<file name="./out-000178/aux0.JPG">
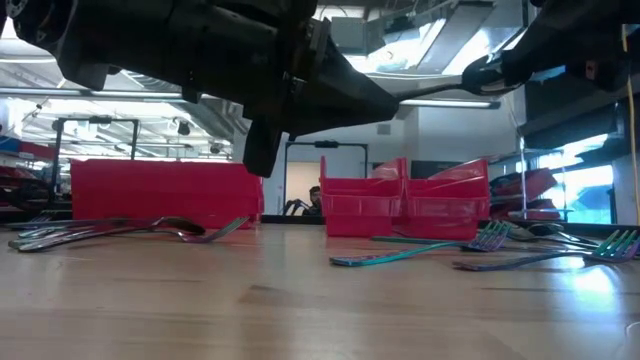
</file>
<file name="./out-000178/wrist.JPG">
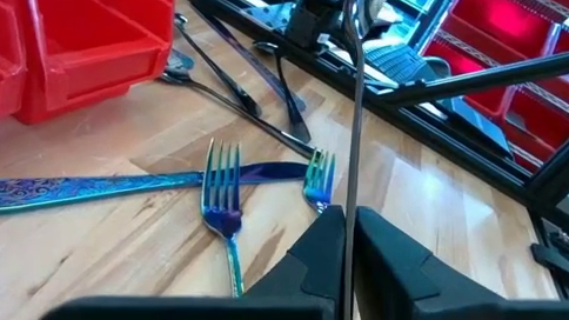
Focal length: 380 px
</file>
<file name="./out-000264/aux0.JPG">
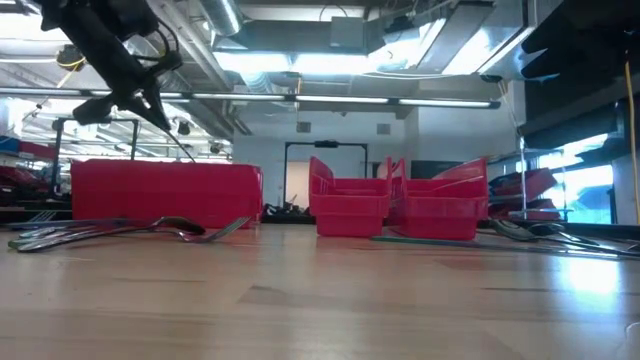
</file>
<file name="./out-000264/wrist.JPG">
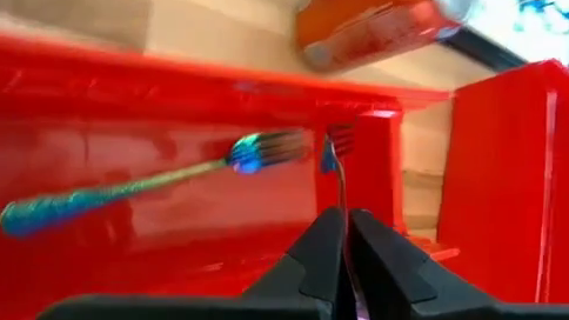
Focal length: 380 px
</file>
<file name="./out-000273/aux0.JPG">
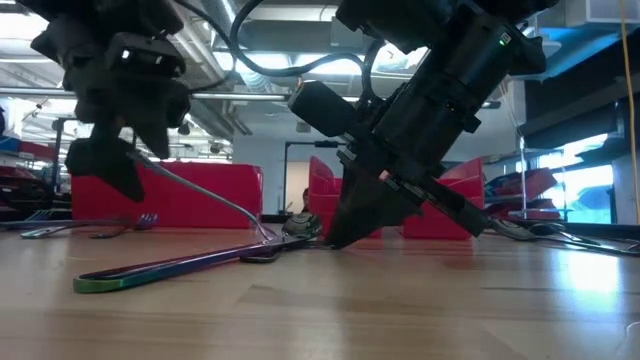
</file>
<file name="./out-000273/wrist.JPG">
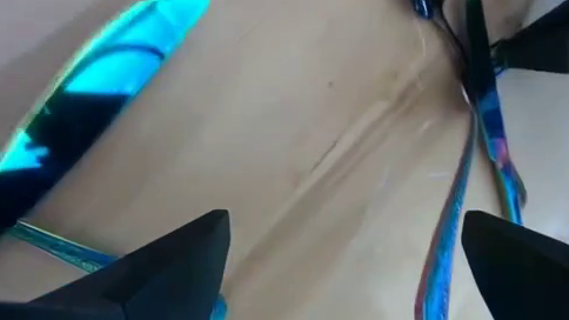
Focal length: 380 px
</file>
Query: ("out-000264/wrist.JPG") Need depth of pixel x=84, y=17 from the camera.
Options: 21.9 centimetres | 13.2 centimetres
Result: 21.9 centimetres
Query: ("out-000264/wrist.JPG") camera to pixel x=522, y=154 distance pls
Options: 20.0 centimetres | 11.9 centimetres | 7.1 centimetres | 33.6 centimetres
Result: 33.6 centimetres
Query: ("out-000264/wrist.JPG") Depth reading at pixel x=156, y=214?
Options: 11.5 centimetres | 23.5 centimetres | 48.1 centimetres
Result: 23.5 centimetres
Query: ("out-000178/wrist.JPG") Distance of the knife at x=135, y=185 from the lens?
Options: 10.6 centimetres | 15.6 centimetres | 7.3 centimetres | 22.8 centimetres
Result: 22.8 centimetres
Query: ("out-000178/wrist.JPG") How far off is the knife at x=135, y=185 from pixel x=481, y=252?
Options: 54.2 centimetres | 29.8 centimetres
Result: 29.8 centimetres
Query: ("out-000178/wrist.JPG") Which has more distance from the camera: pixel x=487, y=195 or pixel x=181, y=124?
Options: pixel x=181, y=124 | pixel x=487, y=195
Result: pixel x=487, y=195
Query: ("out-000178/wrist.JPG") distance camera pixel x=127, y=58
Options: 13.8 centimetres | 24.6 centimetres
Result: 24.6 centimetres
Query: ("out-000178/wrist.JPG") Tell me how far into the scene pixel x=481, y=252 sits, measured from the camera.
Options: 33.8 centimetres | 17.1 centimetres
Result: 33.8 centimetres
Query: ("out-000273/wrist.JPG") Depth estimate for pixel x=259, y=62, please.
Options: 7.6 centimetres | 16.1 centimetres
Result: 16.1 centimetres
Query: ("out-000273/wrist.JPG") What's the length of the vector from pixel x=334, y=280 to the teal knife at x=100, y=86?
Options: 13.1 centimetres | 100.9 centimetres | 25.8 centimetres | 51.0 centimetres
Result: 13.1 centimetres
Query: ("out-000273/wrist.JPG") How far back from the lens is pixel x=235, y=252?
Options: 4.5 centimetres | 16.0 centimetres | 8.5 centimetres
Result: 16.0 centimetres
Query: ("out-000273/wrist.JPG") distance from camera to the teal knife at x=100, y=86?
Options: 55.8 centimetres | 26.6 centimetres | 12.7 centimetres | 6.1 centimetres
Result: 12.7 centimetres
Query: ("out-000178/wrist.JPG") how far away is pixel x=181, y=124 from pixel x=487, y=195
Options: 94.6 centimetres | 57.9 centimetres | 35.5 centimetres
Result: 35.5 centimetres
